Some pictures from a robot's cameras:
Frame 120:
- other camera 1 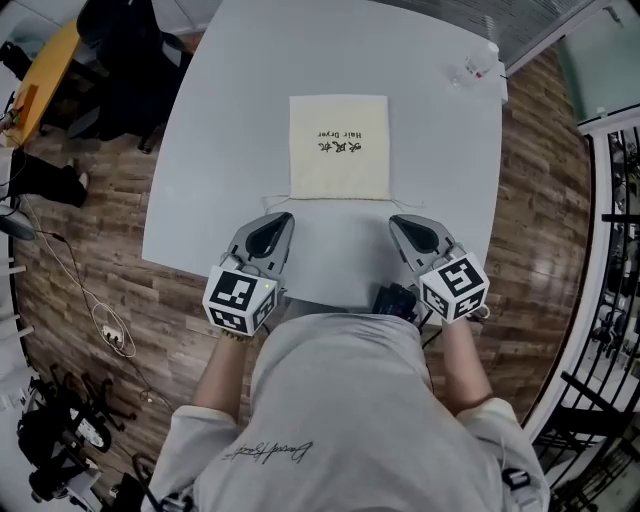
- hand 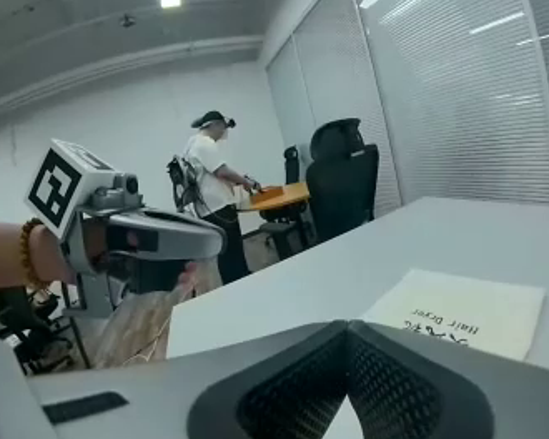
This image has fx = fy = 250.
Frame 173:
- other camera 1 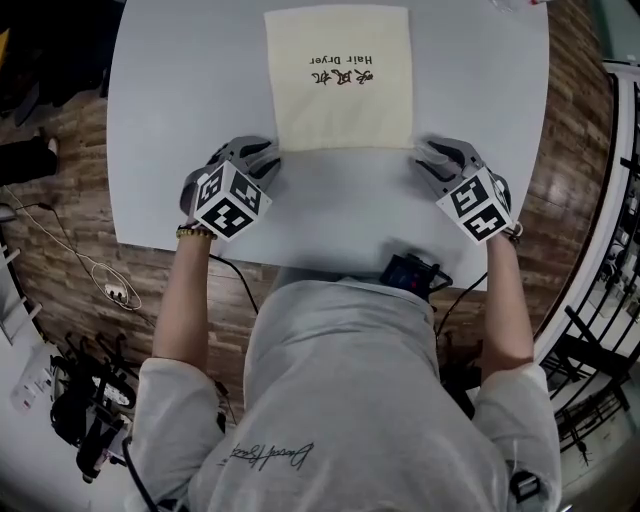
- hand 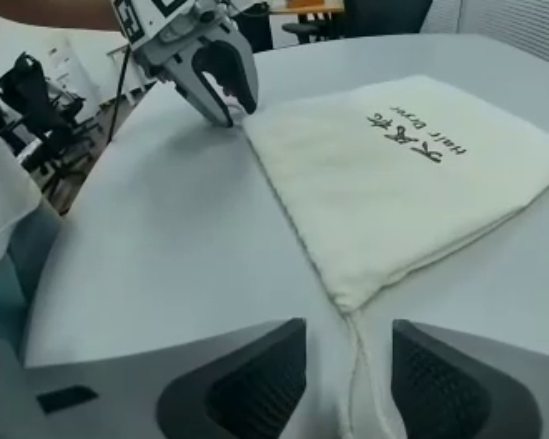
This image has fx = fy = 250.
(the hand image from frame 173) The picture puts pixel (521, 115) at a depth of 0.2m.
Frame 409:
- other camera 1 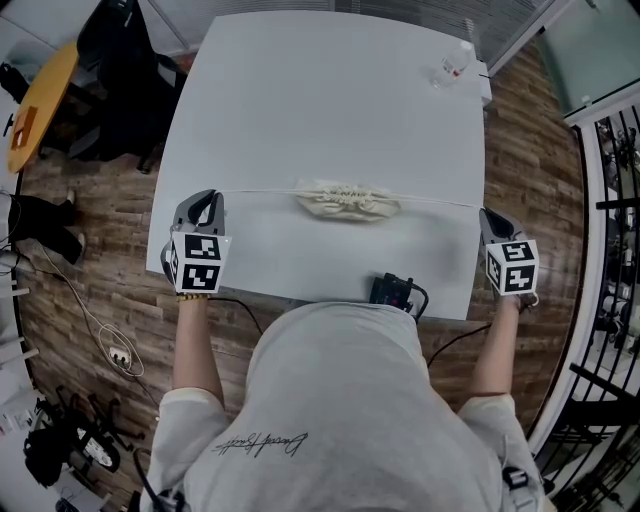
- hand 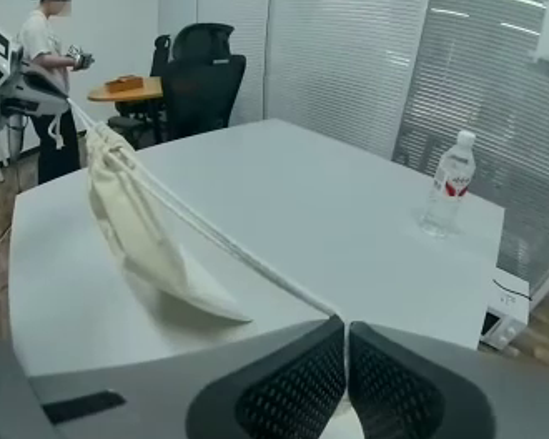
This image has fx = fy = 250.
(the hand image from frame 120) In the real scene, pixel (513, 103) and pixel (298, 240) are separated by 2.4m, point to point.
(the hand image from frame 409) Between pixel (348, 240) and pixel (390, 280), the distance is 0.1m.
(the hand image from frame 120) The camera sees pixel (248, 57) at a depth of 3.4m.
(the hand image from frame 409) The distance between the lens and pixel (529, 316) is 0.9m.
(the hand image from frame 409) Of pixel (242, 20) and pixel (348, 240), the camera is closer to pixel (348, 240).
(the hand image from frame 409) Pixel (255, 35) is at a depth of 1.6m.
